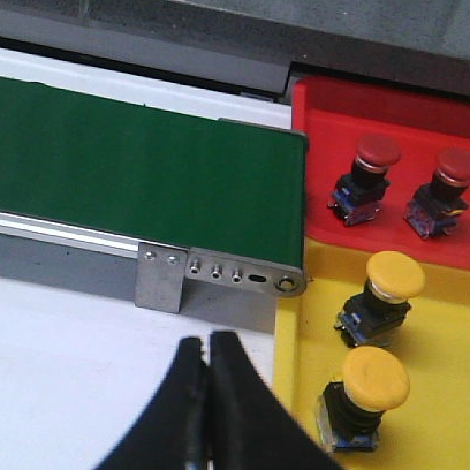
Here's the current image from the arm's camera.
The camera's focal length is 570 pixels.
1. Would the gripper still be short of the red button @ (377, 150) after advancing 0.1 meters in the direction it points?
yes
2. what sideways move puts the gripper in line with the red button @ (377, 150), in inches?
right by 5 inches
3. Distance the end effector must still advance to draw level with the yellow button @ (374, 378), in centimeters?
17 centimeters
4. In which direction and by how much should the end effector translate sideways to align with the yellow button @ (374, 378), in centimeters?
right by 9 centimeters
